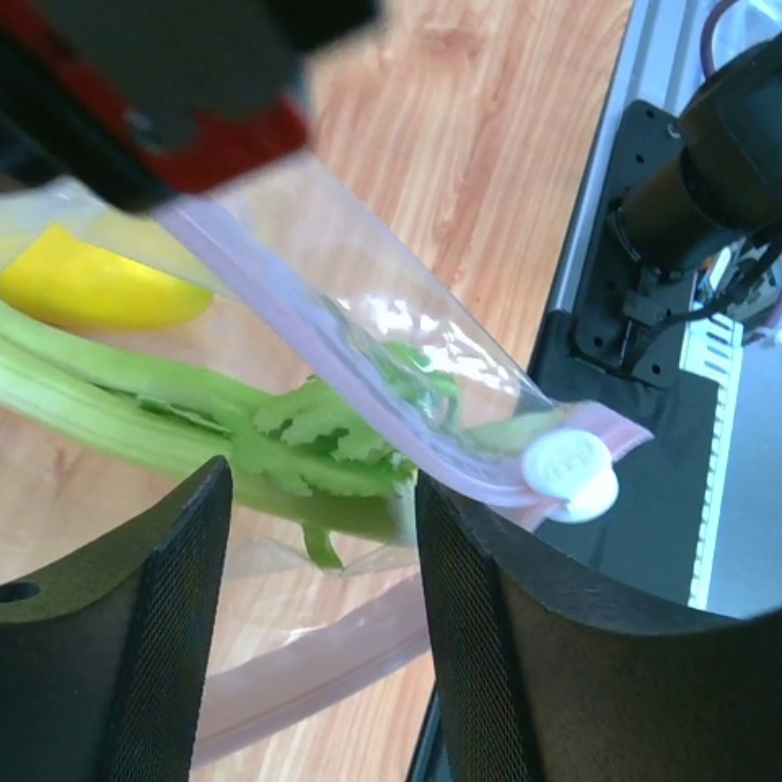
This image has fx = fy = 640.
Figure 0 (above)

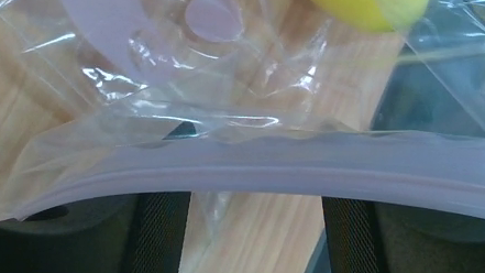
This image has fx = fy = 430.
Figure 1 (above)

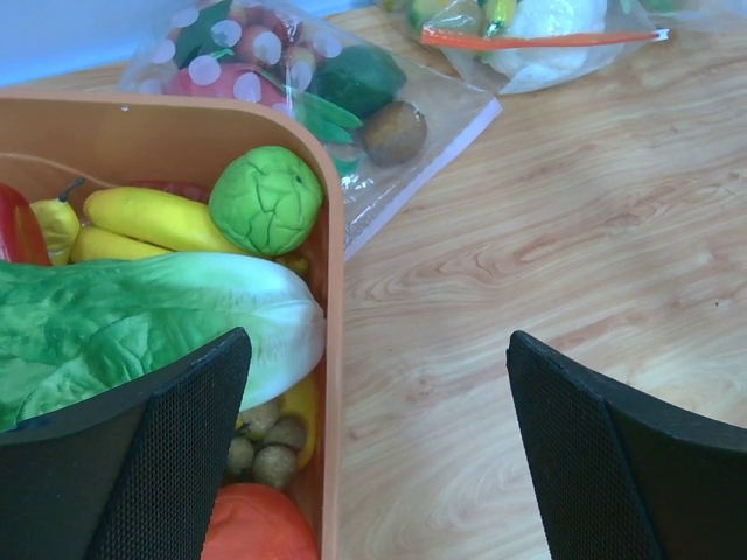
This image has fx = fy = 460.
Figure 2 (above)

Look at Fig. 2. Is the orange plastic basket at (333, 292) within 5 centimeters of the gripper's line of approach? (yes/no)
no
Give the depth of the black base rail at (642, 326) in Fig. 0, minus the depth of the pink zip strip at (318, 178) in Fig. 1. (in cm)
28.1 centimeters
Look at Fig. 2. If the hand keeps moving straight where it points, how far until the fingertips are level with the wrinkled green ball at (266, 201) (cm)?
13.0 centimeters
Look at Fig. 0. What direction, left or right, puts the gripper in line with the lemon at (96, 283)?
left
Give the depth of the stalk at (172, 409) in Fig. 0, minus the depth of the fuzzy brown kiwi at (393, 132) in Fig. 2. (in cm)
-21.2 centimeters
